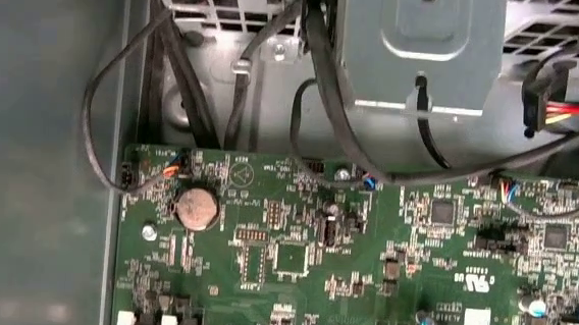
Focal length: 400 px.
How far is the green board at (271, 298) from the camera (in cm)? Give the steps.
True size ≈ 22.6 cm
Endpoints: (114, 290), (561, 313)
Size in the image = sqrt((561 - 114)^2 + (313 - 290)^2) = 448 px
Distance from the camera = focal length * true size / size in the image = 400 * 22.6 / 448 = 20.2 cm
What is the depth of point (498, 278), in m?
0.201
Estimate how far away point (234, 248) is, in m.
0.203
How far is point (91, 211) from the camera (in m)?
0.179
